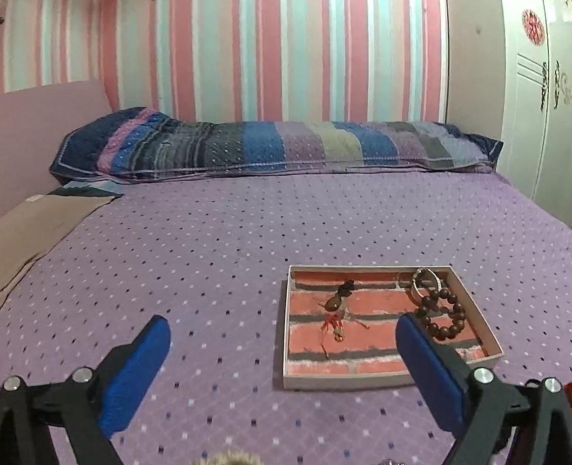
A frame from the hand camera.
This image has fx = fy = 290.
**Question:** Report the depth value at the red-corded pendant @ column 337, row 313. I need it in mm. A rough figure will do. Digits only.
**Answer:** 467

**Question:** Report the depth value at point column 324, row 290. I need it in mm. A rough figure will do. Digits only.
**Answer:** 519

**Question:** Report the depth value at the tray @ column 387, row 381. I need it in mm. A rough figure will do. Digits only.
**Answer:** 322

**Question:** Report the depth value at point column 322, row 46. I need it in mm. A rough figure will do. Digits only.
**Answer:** 1466

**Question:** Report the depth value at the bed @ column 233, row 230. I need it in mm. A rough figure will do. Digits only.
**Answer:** 734

